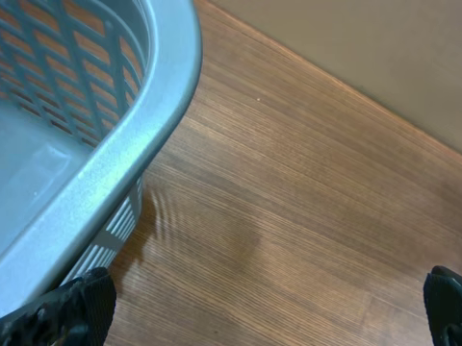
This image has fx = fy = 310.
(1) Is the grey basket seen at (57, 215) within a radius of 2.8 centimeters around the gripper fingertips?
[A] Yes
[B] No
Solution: B
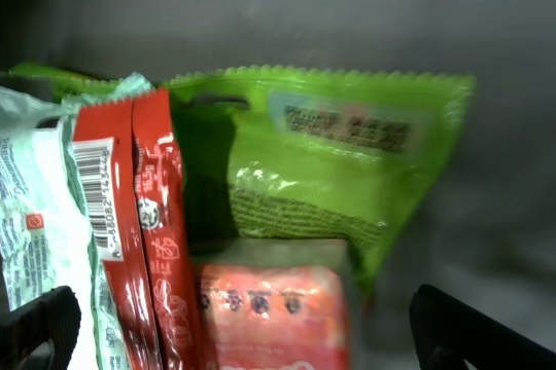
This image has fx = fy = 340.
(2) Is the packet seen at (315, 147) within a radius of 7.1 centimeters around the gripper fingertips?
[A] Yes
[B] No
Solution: A
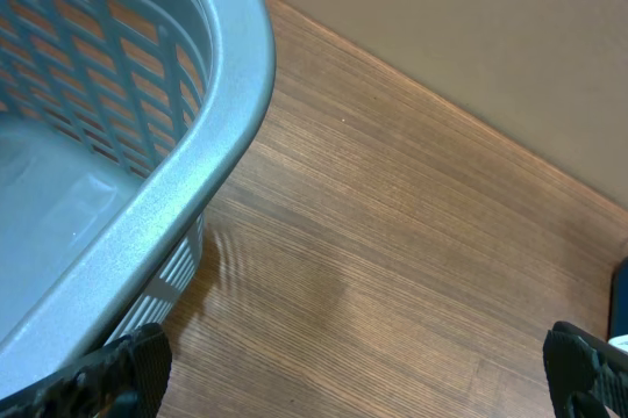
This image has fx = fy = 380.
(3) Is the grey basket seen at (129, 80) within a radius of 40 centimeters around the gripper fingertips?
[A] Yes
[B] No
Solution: A
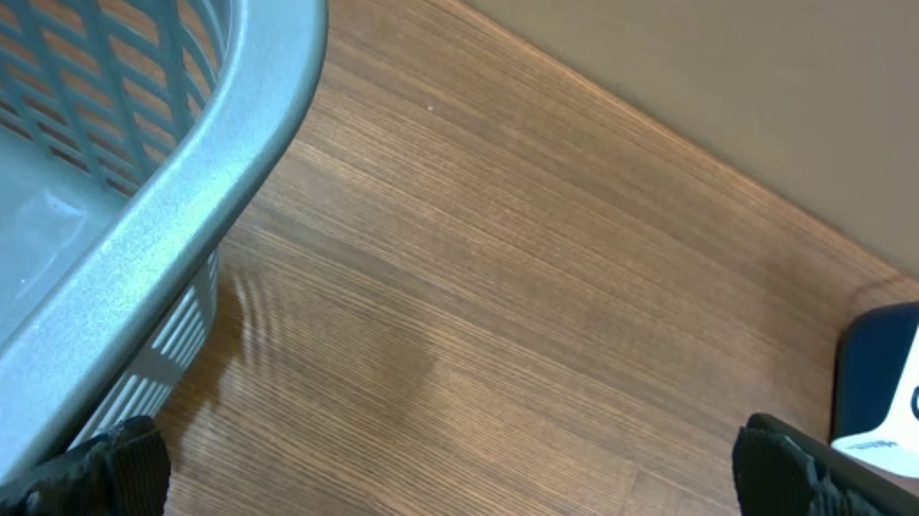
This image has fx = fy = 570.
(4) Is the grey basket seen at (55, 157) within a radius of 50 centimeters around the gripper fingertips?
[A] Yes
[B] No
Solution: A
